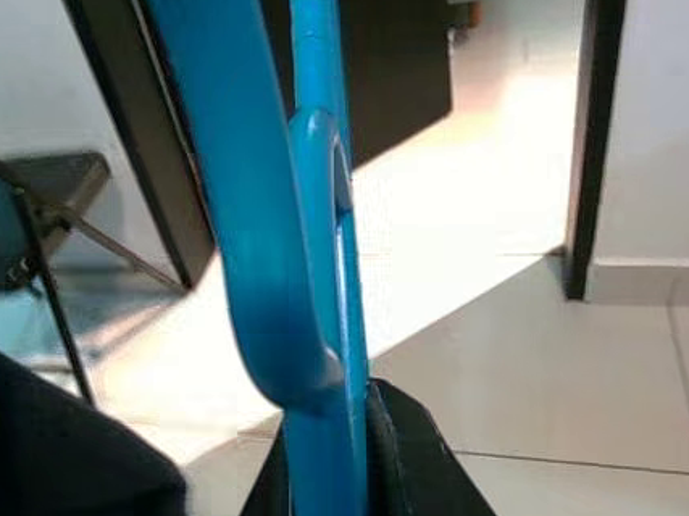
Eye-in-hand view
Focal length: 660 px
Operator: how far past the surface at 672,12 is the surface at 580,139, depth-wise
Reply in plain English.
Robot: Around 16.8 cm deeper.
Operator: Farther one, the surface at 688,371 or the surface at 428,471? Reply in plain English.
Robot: Looks like the surface at 688,371.
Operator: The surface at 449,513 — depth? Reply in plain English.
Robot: 7.1 cm, roughly.
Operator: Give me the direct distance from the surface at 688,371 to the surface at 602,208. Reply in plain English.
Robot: Around 29.8 cm, point to point.
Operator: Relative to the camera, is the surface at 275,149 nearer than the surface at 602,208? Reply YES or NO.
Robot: YES
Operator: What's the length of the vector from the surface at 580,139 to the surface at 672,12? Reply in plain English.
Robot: About 22.6 cm, straight-line.
